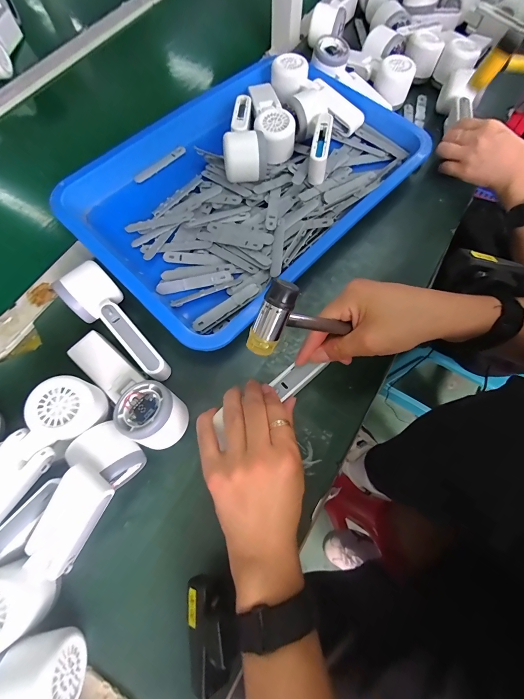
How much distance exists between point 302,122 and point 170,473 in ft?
1.683

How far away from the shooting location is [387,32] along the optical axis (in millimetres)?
505

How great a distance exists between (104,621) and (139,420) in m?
0.197

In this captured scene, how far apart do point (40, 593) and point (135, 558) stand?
0.260 ft

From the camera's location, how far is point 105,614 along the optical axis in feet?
0.960

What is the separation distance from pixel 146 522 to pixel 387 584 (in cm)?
52.4

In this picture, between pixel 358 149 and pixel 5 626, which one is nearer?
pixel 5 626

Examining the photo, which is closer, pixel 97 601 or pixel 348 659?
pixel 97 601

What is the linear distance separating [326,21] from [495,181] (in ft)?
1.408

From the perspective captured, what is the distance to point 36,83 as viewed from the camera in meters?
0.579

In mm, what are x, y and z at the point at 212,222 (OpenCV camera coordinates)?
(-68, -176, 419)

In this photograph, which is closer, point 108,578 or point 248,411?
point 248,411

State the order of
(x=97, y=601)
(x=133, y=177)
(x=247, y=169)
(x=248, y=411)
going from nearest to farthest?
(x=248, y=411), (x=97, y=601), (x=247, y=169), (x=133, y=177)

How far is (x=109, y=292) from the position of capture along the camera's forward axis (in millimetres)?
354

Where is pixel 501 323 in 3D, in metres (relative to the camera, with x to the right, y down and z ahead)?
(0.210, -0.023, 0.265)

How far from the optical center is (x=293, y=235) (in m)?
0.404

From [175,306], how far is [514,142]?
0.479 metres

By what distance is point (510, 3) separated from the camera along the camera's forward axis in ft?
1.801

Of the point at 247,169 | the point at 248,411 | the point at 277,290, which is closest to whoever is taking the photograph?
the point at 277,290

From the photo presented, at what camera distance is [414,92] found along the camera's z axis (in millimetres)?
531

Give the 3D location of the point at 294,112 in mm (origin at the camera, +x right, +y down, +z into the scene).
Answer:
(48, -348, 446)

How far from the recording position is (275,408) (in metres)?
0.266

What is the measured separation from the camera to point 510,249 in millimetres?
412
